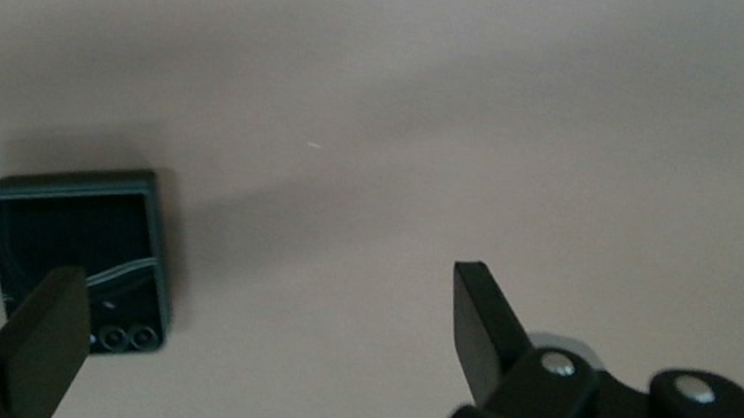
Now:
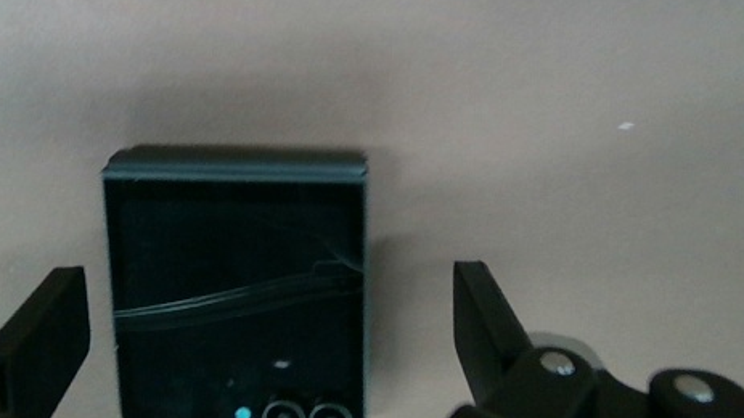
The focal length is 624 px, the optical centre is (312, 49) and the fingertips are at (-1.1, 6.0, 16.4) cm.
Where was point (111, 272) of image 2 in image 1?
out of view
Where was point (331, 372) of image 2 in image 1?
[142, 306]
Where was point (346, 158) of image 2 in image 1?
[140, 176]
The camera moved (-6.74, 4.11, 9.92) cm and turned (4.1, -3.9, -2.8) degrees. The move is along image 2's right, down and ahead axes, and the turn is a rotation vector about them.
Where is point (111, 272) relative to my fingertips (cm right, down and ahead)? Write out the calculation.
In image 1: out of view, so can't triangulate
Depth ≈ 16.6 cm
Right of the camera = (x - centre x) * depth / focal length = (111 - 312) * 16.6 / 624 = -5.3 cm
Down from the camera = (y - centre y) * depth / focal length = (272 - 49) * 16.6 / 624 = 5.9 cm
Offset = (right, down, depth) - fingertips = (-5.3, 5.9, 16.6) - (-1.1, 6.0, 16.4) = (-4.2, -0.1, 0.2) cm
Between the fingers? maybe
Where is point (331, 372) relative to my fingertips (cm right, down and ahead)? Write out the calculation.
In image 1: (142, 306)
Lens distortion: small
Without the rotation = (142, 306) rotated by (-4.1, 3.9, 2.8) degrees = (169, 347)
Shift in x = 169 - 331 = -162 px
Pixels from centre = 169 - 312 = -143 px
Depth = (focal length * move right - pixels from centre * move ahead) / shift = (624 * (-6.74) - (-143) * 9.92) / (-162) = (-4205.76 - (-1418.56)) / (-162) = -2787.2 / (-162) = 17.2 cm
Right of the camera = (x - centre x) * depth / focal length = (331 - 312) * 17.2 / 624 = 0.5 cm
Down from the camera = (y - centre y) * depth / focal length = (372 - 49) * 17.2 / 624 = 8.9 cm
Offset = (right, down, depth) - fingertips = (0.5, 8.9, 17.2) - (-1.1, 6.0, 16.4) = (1.6, 2.9, 0.8) cm
Between the fingers? no
